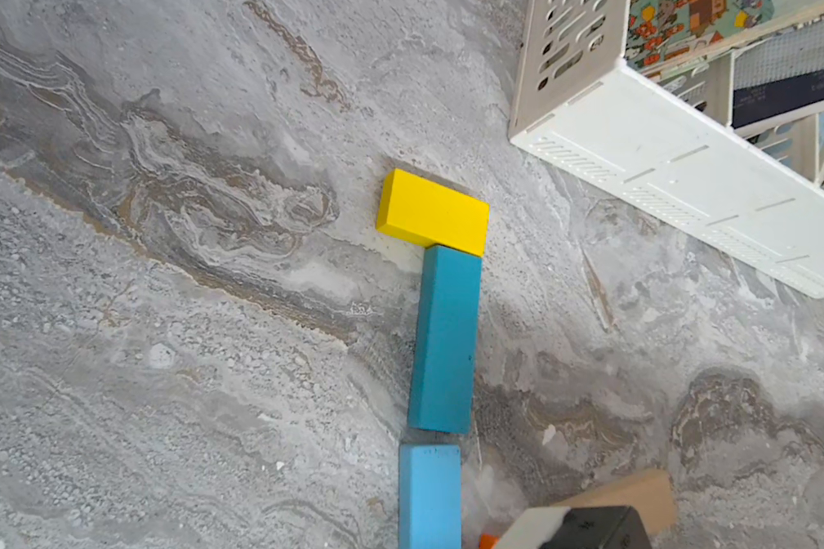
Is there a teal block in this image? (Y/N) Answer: Y
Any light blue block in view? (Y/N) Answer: Y
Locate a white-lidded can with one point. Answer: I can't answer that: there isn't a white-lidded can in the photo.
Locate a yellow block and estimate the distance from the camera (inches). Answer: (432, 211), 11.5 inches
